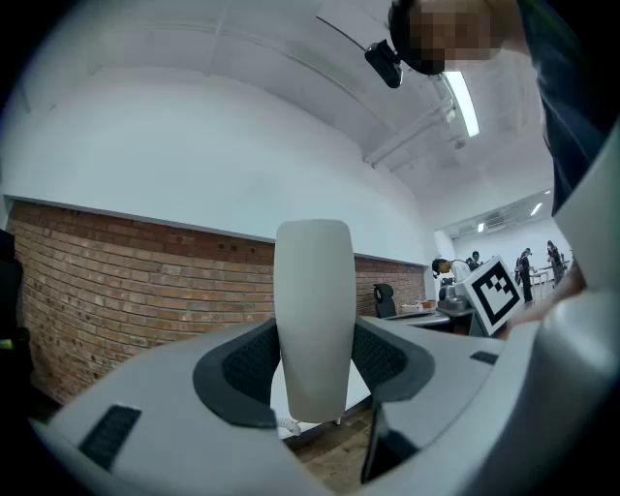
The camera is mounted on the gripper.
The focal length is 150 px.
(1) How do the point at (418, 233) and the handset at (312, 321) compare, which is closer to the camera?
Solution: The handset at (312, 321), it seems.
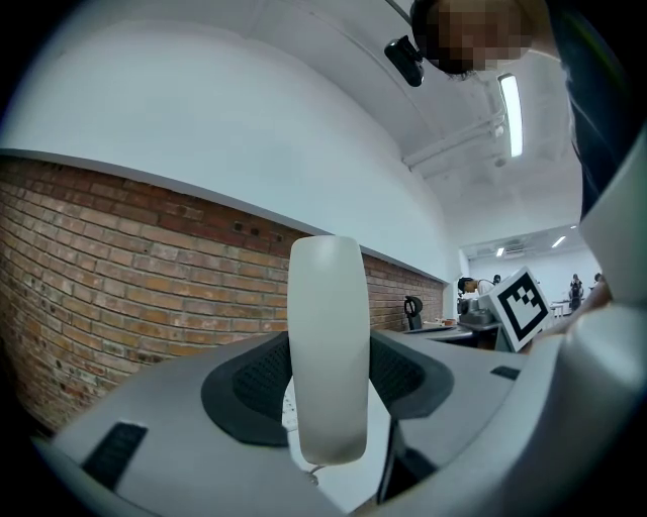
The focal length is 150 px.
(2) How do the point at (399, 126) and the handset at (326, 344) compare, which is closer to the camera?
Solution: The handset at (326, 344), it seems.
